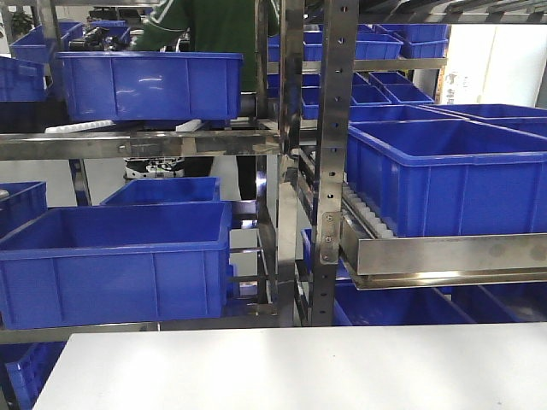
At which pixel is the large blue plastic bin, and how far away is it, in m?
(123, 262), 0.850 m
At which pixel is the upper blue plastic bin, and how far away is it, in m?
(98, 85), 1.114 m
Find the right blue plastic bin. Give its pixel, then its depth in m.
(438, 177), 0.741 m
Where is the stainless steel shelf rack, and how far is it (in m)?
(373, 260), 0.758 m
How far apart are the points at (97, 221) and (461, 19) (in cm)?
136.4
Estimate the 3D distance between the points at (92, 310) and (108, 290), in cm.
5.8
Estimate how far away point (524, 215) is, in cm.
77.3
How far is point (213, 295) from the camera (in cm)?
87.7
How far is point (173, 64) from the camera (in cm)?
110.2
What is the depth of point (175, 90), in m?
1.12
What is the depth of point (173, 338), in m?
0.77
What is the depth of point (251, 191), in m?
2.72
